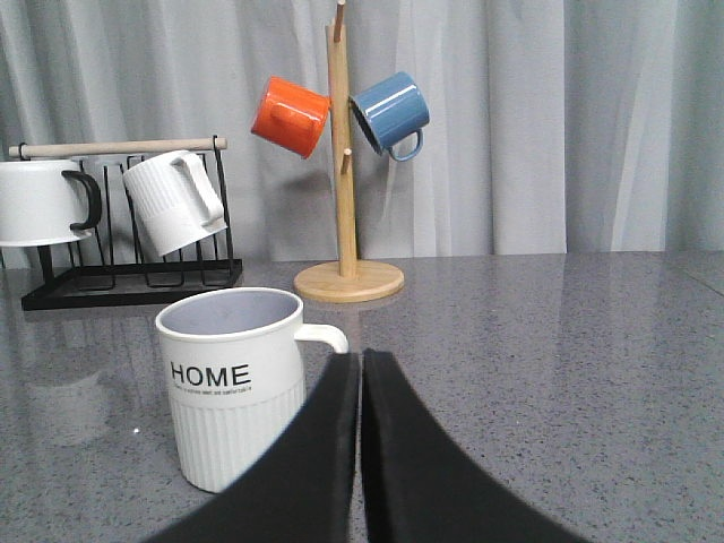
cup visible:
YES
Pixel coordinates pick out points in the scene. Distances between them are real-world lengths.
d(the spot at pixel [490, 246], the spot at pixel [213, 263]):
15 inches
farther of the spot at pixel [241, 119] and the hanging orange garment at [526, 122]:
no hanging orange garment in this image
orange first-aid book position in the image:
not in frame
